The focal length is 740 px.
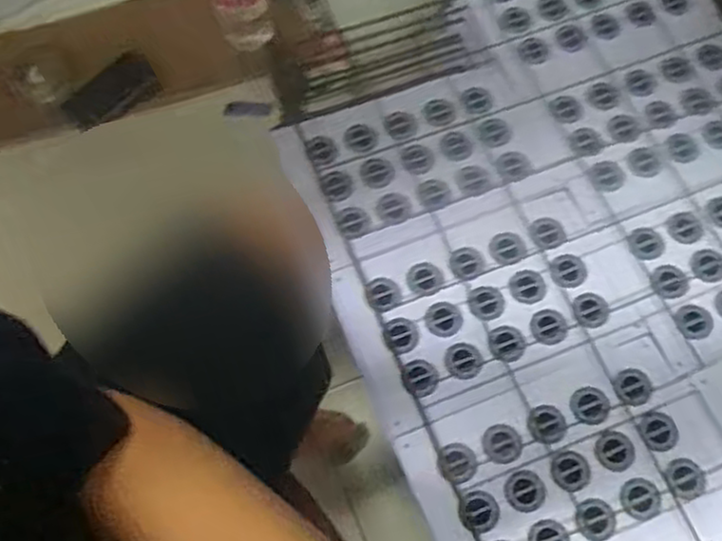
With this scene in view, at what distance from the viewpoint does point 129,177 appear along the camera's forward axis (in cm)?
144.8

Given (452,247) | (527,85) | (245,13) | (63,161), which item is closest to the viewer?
(452,247)

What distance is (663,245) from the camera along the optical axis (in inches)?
35.49

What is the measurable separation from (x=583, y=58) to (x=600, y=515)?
617 millimetres

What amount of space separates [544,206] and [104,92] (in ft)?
2.731

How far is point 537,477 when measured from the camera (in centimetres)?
79.7

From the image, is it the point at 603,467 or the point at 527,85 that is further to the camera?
the point at 527,85

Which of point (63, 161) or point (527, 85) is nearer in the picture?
point (527, 85)

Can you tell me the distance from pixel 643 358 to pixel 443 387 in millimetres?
239

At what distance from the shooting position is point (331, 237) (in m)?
0.916

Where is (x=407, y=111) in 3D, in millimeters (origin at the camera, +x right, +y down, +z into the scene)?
(63, -215, 999)

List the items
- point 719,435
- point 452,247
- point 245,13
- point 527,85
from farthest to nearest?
point 245,13 → point 527,85 → point 452,247 → point 719,435

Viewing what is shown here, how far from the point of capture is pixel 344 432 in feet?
3.536

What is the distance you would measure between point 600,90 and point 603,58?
5.8cm

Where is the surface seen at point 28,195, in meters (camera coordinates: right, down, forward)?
(-0.603, -0.137, 1.363)

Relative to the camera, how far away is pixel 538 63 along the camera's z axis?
3.368ft

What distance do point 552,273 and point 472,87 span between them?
0.292 meters

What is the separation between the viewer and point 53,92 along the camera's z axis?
133.9 centimetres

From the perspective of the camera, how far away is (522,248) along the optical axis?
0.908 m

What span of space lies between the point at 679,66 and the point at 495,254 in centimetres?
39.3

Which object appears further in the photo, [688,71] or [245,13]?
[245,13]

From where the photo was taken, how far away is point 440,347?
86.3 centimetres

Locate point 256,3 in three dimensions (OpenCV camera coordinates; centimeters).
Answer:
(-17.3, -44.4, 123.9)
